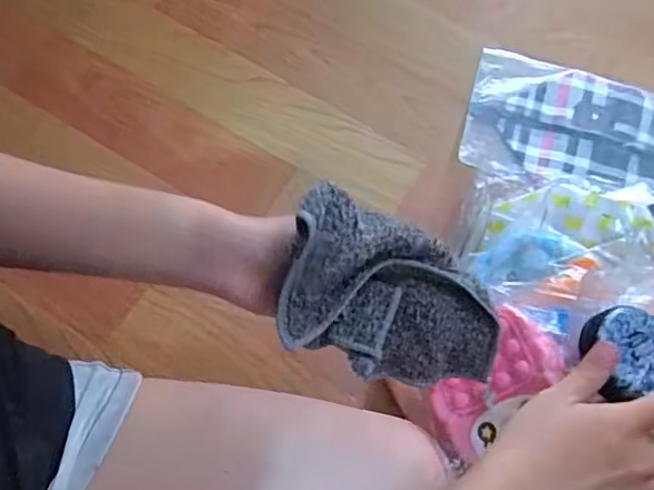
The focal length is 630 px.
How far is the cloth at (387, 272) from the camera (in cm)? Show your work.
Edges: (291, 259), (498, 339)
Physical size ~ 12.8 cm
Size in pixels = sqrt((498 - 291)**2 + (339 - 259)**2) = 222 px
Distance = focal length * physical size / size in pixels = 630 * 12.8 / 222 = 36.3 cm
